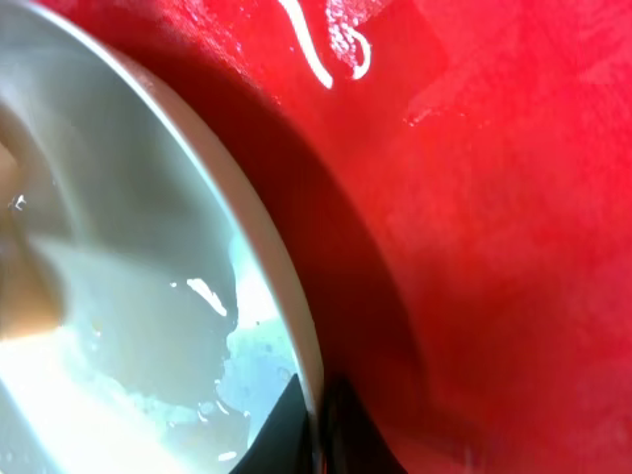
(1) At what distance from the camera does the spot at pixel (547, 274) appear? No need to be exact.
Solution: The depth is 3 in.
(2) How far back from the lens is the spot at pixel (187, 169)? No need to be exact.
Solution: Close to 4 in.
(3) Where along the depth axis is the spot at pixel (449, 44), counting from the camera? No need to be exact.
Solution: The depth is 3 in.
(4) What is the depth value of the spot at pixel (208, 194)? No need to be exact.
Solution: I'd estimate 4 in.
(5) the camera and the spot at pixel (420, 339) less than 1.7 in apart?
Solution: no
